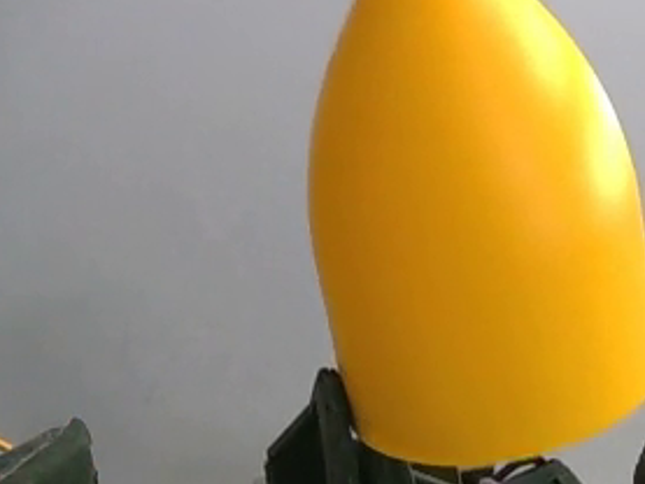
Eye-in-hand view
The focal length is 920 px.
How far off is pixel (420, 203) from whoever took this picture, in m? 0.192 m
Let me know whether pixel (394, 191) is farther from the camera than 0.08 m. Yes
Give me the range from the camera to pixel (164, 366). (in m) 0.866 m
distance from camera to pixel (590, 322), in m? 0.191 m
